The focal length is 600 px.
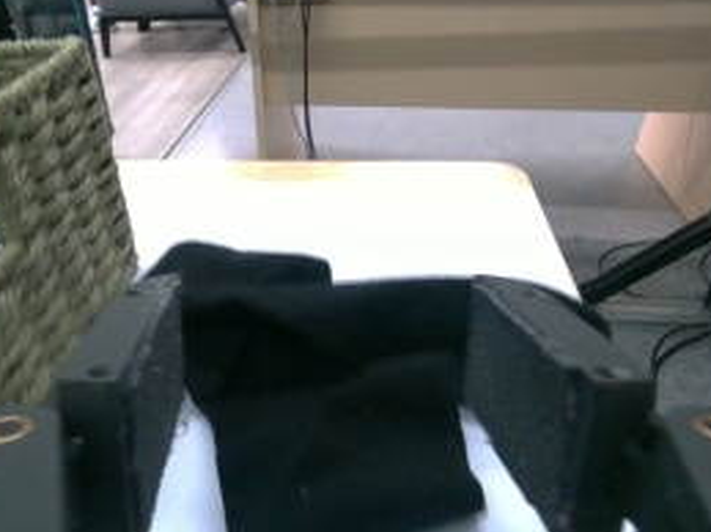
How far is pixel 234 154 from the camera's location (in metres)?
2.070

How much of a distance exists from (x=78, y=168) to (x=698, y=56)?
1.564 metres

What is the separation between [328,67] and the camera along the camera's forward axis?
1469mm

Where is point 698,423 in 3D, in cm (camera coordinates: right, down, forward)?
(3.8, 1.8, 7.2)

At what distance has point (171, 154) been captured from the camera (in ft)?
6.838

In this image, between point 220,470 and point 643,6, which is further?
point 643,6

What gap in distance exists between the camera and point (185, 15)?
122.49 inches

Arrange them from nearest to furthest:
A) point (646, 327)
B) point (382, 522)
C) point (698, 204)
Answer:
point (382, 522), point (646, 327), point (698, 204)

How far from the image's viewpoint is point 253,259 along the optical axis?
0.266 metres

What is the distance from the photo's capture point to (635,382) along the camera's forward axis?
73 millimetres

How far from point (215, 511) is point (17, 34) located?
1.624 metres

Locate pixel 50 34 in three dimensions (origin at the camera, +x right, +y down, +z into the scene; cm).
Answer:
(-87.0, -66.4, 162.6)

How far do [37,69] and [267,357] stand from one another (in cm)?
13.9

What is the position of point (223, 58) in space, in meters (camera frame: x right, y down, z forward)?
(-0.693, -1.077, 3.082)

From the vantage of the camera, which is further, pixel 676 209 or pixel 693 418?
pixel 676 209

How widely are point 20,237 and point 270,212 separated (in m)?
0.205

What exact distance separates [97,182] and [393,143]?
6.404 feet

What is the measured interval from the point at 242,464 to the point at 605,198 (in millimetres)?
1796

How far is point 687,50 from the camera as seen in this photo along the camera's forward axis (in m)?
1.457

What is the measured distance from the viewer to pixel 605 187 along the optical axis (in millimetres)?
1871

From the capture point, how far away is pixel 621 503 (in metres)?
0.077

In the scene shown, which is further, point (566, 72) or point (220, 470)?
point (566, 72)

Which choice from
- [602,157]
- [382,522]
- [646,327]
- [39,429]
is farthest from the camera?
[602,157]
